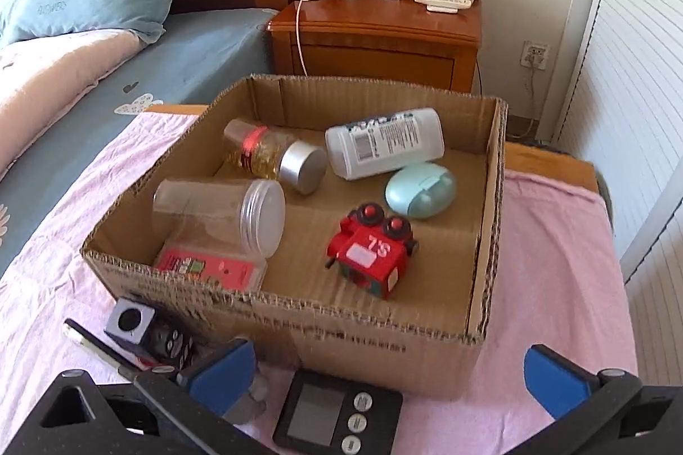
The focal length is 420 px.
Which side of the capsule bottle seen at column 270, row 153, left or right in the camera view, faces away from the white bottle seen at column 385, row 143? left
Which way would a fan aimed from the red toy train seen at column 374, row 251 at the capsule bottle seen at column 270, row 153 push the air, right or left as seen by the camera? left
